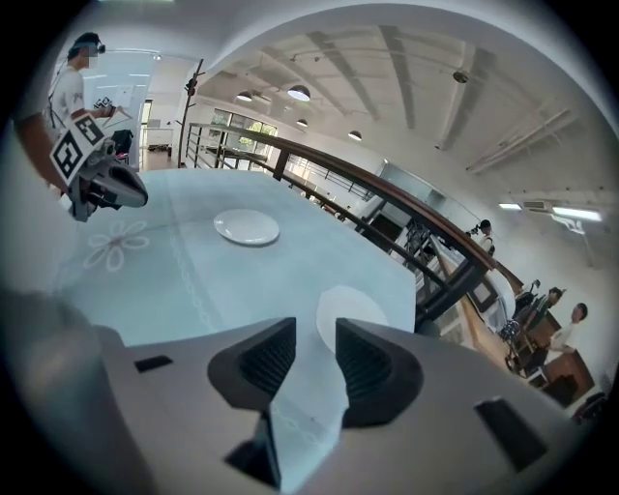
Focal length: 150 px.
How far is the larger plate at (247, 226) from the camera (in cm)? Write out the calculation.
Physical size ≈ 16.0 cm
Edges: (215, 227), (279, 227)
Size in the image = 279 - 215 = 64 px
Distance = focal length · physical size / size in the image = 150 · 16.0 / 64 = 37.5 cm
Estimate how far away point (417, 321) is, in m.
0.65
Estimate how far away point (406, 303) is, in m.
0.36
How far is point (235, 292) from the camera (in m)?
0.21
